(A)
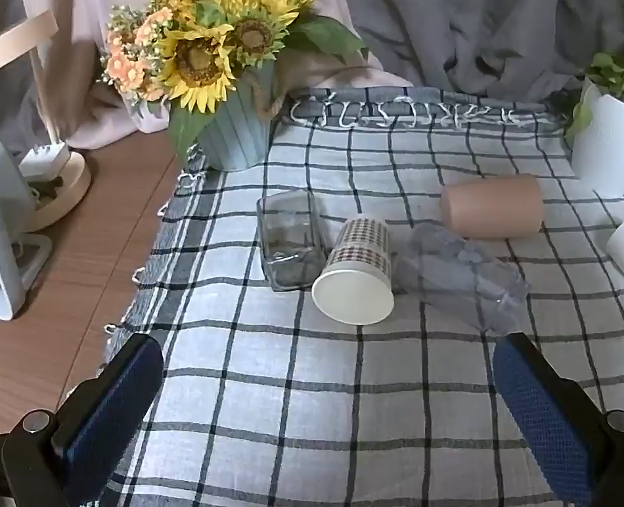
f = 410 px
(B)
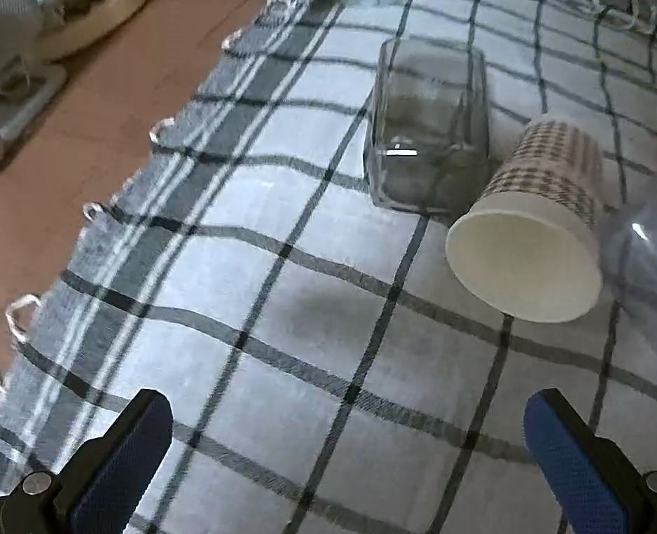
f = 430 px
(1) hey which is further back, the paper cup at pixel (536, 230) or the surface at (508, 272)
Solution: the surface at (508, 272)
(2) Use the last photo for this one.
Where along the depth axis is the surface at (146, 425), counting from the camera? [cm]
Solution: 9 centimeters
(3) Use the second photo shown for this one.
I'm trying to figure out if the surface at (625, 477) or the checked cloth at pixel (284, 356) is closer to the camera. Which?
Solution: the surface at (625, 477)
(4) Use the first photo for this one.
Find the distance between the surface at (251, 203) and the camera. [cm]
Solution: 51 centimeters
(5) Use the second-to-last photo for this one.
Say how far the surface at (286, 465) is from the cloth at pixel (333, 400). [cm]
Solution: 7 centimeters
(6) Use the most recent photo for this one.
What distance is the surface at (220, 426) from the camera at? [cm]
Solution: 19 centimeters
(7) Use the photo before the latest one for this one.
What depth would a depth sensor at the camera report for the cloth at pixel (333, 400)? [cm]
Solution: 33 centimeters
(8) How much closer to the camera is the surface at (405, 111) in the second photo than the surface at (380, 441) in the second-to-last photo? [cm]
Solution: 9 centimeters
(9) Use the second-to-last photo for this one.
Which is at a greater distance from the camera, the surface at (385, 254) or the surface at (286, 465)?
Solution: the surface at (385, 254)
